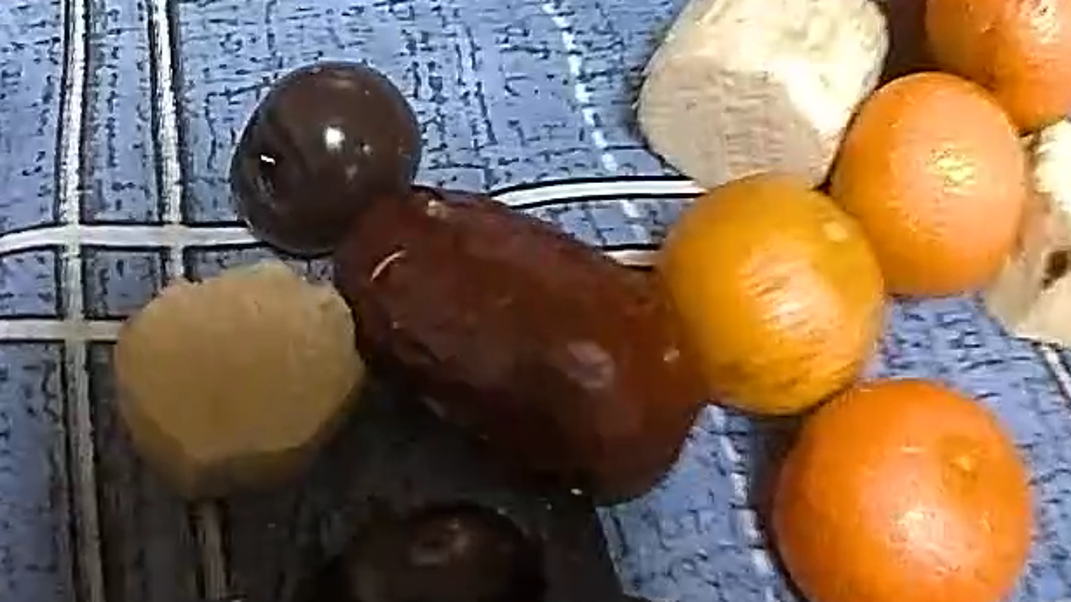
If the wrist camera were rolled a half turn about its viewing axis before the shot, which side of the brown oblong fruit at (518, 345) would the dark plum at (326, 159) appear on, left or right?
right
If the dark plum at (326, 159) is tapped gently on its left side as the camera sees it, so it shifts a bit, are the brown oblong fruit at (518, 345) and the dark plum at (326, 159) closer together or further apart afterwards?
closer together
